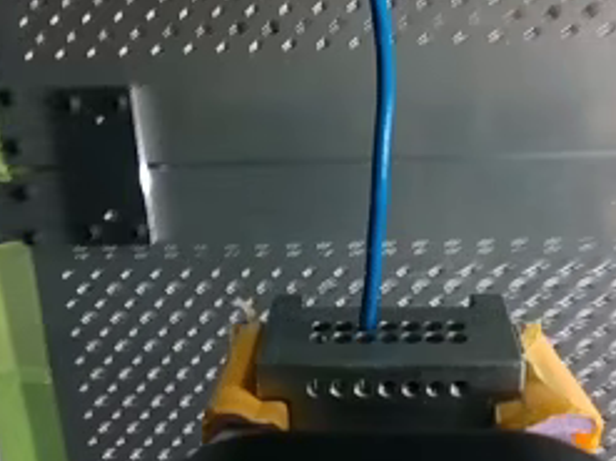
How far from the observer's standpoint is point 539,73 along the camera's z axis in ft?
1.377

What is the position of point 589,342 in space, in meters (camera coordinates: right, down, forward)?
(0.174, 0.070, 0.452)

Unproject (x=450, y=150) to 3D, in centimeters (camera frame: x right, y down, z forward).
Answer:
(8.4, -4.7, 44.0)

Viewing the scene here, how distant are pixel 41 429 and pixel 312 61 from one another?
1.046 feet

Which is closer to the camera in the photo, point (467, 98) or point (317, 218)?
point (467, 98)

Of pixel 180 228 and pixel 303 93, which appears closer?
pixel 303 93

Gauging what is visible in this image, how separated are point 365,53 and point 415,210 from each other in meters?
0.097

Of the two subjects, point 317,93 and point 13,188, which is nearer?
point 317,93

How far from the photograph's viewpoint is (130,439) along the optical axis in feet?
1.735

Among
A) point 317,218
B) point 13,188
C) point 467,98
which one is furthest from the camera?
point 13,188

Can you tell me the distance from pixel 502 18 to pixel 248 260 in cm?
21.2

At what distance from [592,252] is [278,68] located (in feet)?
0.712

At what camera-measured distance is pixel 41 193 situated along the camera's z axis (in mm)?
497

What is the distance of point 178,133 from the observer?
0.470 m

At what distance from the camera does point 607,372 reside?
45.1 cm

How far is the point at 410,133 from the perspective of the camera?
44.2 cm

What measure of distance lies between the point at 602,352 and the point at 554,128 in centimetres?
14.2

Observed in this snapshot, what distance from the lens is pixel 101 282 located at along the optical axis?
0.504 meters

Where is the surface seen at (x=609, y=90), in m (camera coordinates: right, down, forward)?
(0.170, -0.079, 0.414)

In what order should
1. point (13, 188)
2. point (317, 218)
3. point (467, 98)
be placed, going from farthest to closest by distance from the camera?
1. point (13, 188)
2. point (317, 218)
3. point (467, 98)

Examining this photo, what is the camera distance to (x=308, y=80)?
447 millimetres

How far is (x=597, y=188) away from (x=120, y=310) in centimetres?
31.2

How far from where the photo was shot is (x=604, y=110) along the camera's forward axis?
16.41 inches
